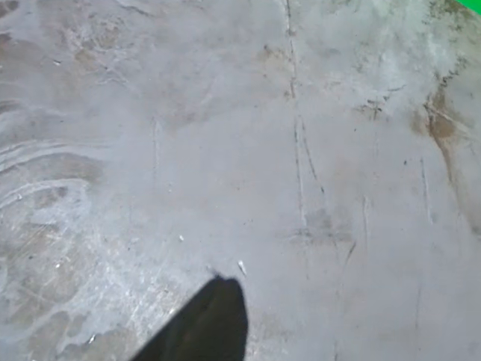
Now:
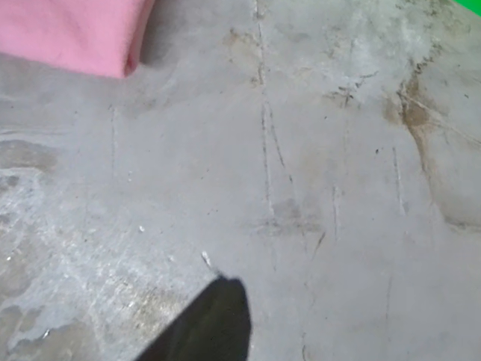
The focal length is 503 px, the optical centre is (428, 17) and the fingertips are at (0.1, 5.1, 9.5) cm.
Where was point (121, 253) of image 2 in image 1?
[162, 261]
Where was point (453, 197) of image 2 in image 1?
[480, 208]
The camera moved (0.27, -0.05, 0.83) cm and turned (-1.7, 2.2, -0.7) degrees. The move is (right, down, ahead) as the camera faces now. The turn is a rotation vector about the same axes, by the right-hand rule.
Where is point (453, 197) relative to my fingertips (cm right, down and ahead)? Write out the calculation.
Match in image 1: (480, 208)
Lens distortion: small
Corrected for the turn = (480, 208) rotated by (1.7, -2.2, 0.7) degrees = (458, 191)
Disparity in y = 191 − 197 = -6 px, too small to triangulate
Depth ≈ 25.4 cm
Right of the camera ≈ 1.3 cm
Down from the camera ≈ 8.5 cm
From the fingertips = (right, down, depth) − fingertips = (1.3, 8.5, 25.4) − (0.1, 5.1, 9.5) = (1.2, 3.4, 15.9) cm
Would closing now pinch that exact spot? no
